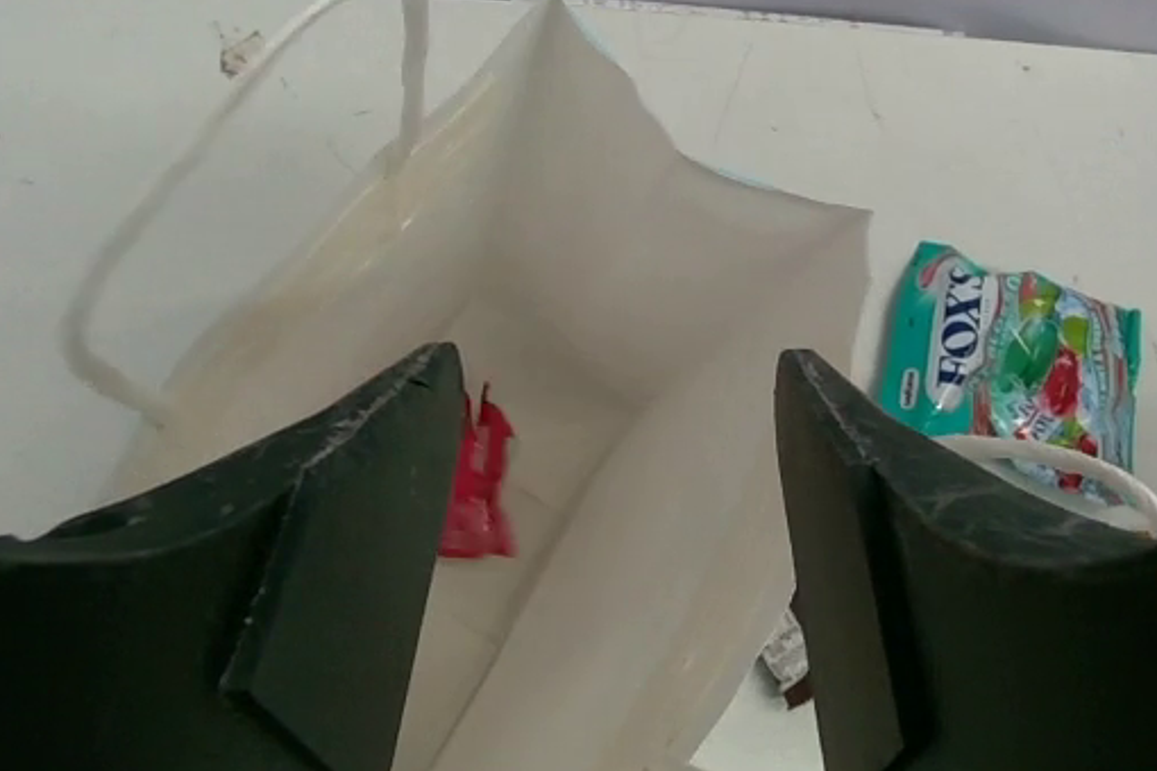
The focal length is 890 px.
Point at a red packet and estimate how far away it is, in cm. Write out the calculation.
Pixel: (477, 475)
Edge pixels: (477, 404), (477, 558)
Span in pixels = 558 - 404 = 154 px
True span ≈ 7.1 cm
Distance = focal length · true span / span in pixels = 890 · 7.1 / 154 = 41.0 cm
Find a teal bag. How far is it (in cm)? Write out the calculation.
Pixel: (1010, 373)
Edge pixels: (885, 327), (1137, 386)
Span in pixels = √((1137 - 885)² + (386 - 327)²) = 259 px
True span ≈ 15.8 cm
Distance = focal length · true span / span in pixels = 890 · 15.8 / 259 = 54.3 cm
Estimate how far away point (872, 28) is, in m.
0.60
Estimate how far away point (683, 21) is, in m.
0.57
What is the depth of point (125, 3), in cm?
48.0
